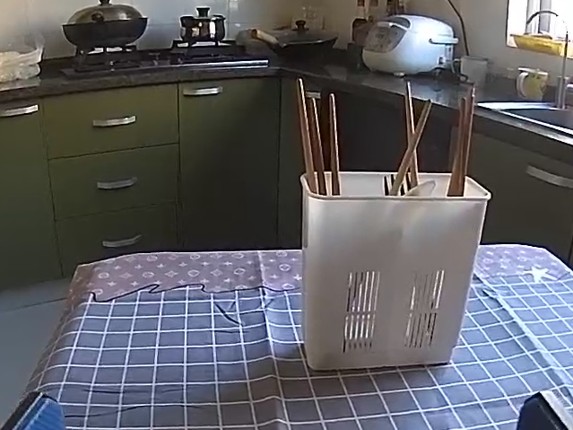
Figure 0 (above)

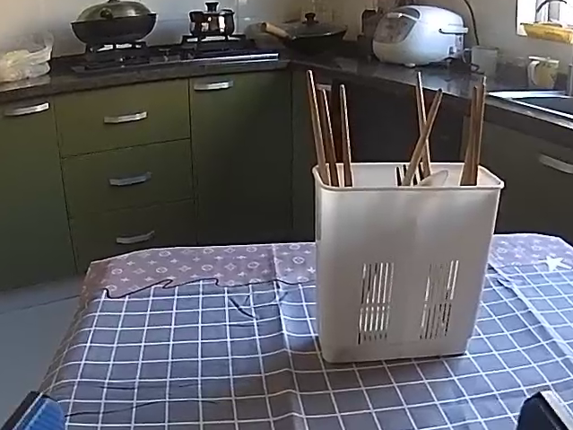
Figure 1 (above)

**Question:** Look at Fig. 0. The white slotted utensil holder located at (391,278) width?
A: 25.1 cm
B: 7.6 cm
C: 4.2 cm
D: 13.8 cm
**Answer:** D

